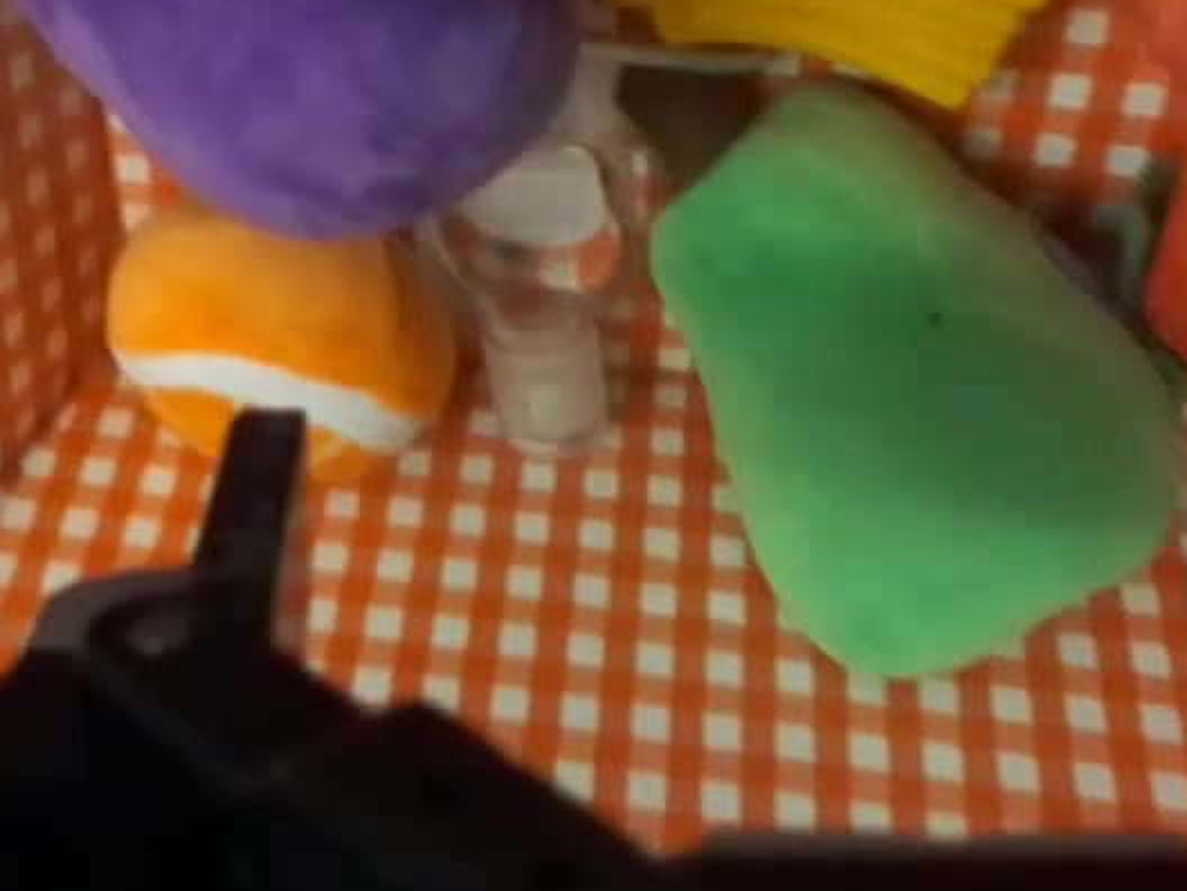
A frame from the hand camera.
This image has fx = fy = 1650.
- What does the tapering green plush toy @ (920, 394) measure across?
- 0.078 meters
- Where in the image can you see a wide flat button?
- I can't spot any wide flat button.
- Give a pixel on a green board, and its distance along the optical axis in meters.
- I can't find the green board in this picture.
